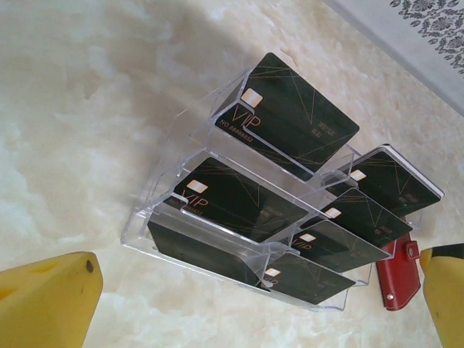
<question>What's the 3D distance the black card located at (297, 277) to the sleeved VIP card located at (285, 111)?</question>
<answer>~0.142 m</answer>
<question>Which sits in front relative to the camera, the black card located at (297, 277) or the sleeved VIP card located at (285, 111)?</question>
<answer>The sleeved VIP card</answer>
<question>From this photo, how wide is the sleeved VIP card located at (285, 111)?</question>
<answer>~0.053 m</answer>
